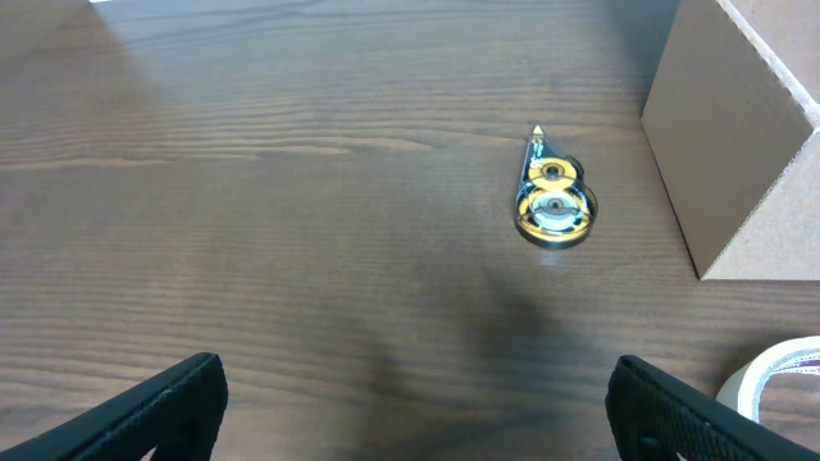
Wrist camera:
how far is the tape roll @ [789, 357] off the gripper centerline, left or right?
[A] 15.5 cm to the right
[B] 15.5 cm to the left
[A]
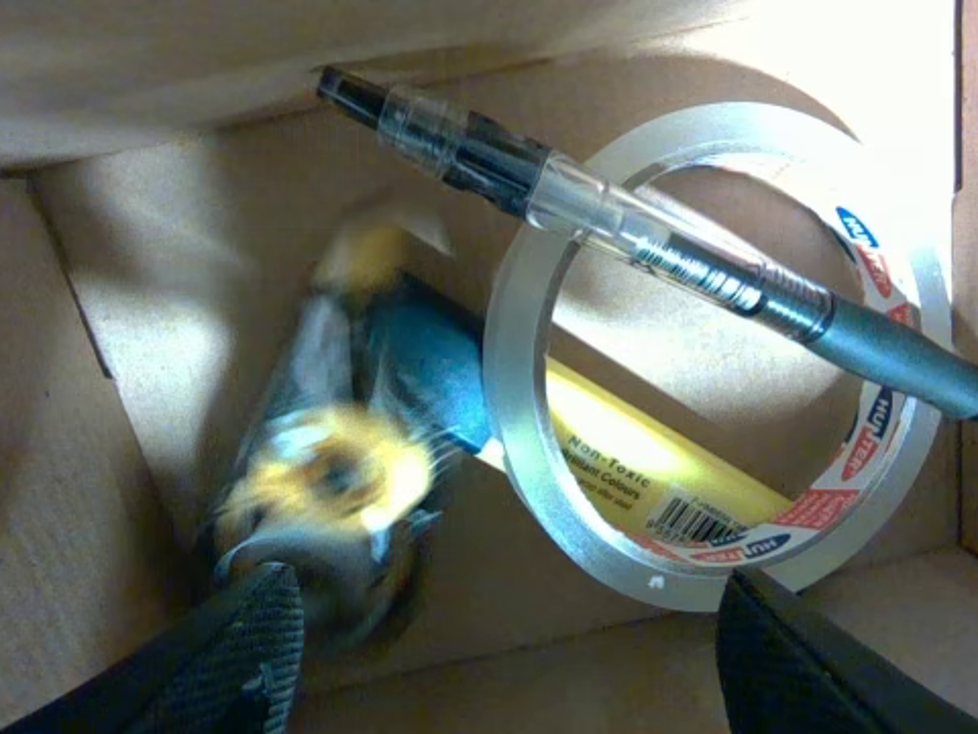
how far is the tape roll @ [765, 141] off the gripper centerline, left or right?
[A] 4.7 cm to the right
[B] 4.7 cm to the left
[A]
